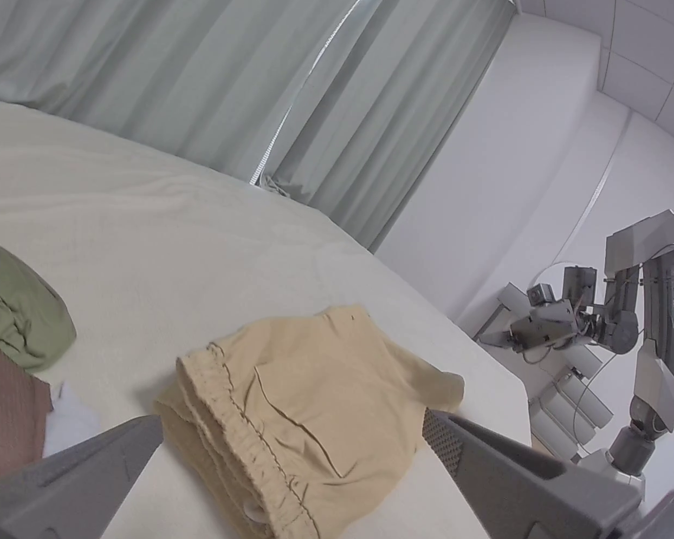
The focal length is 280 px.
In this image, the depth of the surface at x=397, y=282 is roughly 1.22 m.
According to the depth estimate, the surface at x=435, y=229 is 2.23 m from the camera.
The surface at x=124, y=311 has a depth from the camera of 0.23 m.
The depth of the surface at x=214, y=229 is 0.54 m.
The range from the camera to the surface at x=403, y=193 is 2.16 m.
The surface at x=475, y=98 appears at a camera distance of 2.05 m.
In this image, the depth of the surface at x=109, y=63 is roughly 0.62 m.
